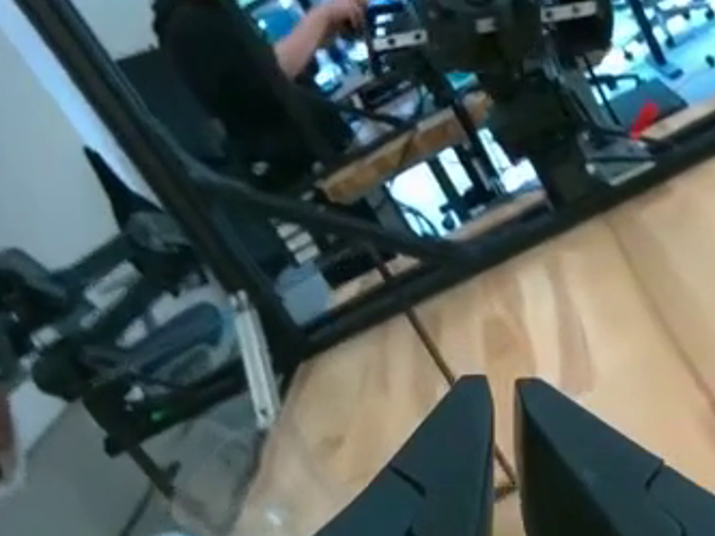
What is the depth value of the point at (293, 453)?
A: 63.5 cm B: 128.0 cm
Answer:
A: 63.5 cm
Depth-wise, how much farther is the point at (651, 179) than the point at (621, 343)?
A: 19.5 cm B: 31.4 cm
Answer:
A: 19.5 cm
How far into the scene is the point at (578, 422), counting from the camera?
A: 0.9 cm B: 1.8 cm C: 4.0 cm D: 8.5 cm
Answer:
D: 8.5 cm
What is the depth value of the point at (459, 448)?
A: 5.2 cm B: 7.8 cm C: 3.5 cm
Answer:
B: 7.8 cm
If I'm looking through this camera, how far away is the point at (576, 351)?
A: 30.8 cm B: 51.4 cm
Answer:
B: 51.4 cm
